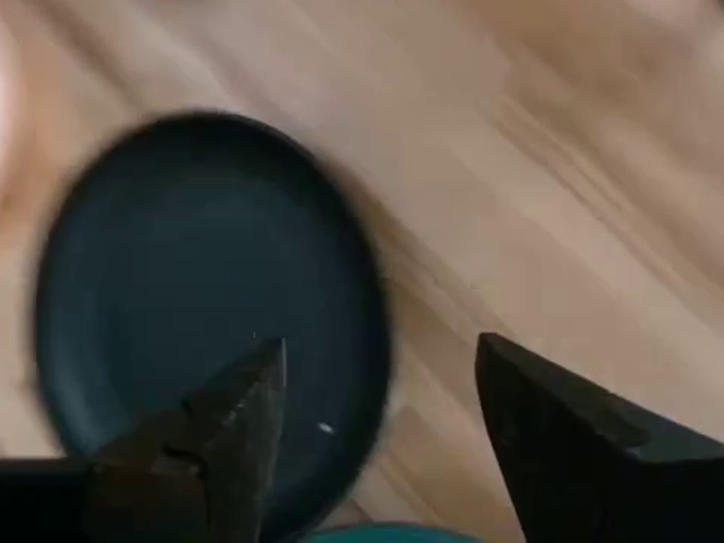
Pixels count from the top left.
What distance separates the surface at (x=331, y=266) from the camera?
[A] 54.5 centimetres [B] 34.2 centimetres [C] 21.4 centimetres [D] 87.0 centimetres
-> C
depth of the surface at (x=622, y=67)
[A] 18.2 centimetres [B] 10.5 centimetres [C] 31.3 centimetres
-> A
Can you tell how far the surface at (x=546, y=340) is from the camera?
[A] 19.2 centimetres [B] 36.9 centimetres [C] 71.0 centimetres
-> A
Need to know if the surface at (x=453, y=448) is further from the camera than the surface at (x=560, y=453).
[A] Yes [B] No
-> A
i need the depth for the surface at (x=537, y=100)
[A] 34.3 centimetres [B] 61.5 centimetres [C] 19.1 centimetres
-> C
